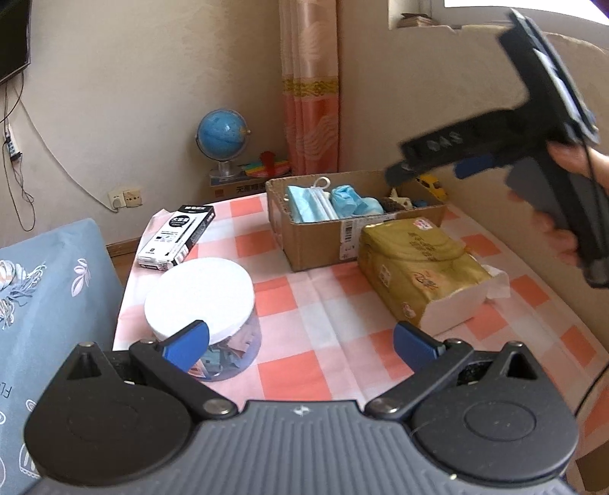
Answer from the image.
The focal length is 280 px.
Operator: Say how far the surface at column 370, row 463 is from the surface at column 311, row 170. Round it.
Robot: 38 in
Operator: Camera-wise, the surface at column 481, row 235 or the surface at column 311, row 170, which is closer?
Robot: the surface at column 481, row 235
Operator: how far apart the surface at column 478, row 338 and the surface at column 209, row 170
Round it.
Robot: 50 in
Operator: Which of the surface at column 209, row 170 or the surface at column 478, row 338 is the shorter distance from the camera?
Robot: the surface at column 478, row 338
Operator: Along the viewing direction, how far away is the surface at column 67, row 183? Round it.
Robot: 39 in
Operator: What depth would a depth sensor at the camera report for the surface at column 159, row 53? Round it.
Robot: 34 in
